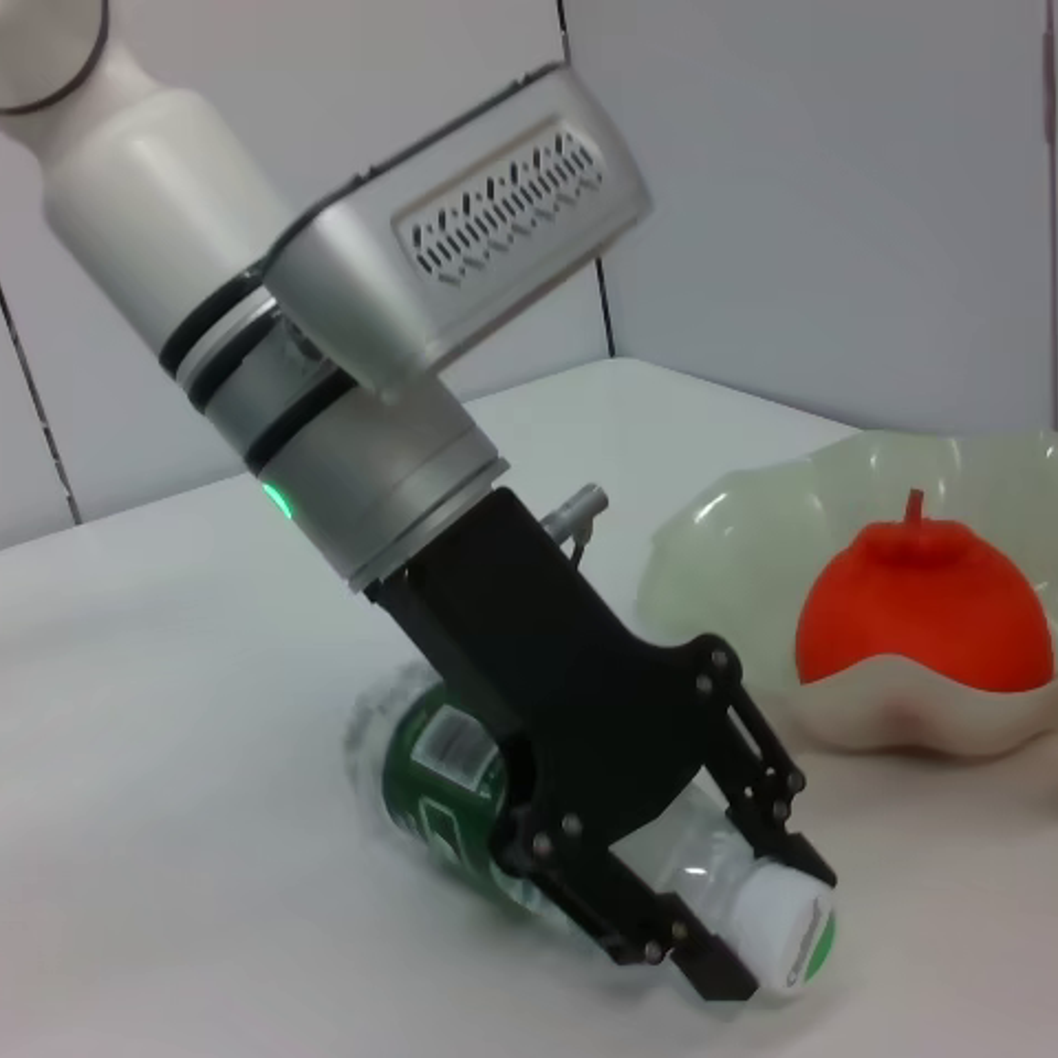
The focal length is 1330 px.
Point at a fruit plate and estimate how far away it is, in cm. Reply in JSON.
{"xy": [750, 549], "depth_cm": 58.6}
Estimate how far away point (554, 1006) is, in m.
0.397
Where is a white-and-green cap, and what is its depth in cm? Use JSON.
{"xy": [787, 933], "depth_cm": 34.9}
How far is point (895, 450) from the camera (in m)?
0.604
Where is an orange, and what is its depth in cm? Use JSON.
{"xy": [924, 616], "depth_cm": 46.4}
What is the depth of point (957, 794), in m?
0.456
